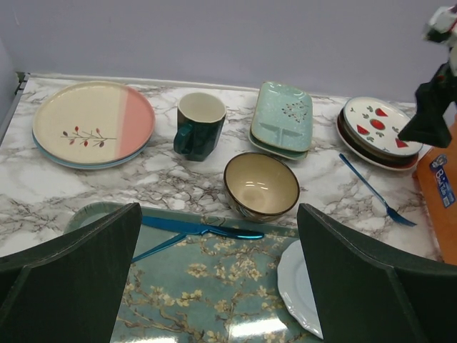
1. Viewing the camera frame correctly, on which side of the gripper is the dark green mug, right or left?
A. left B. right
A.
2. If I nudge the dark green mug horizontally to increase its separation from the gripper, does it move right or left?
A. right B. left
B.
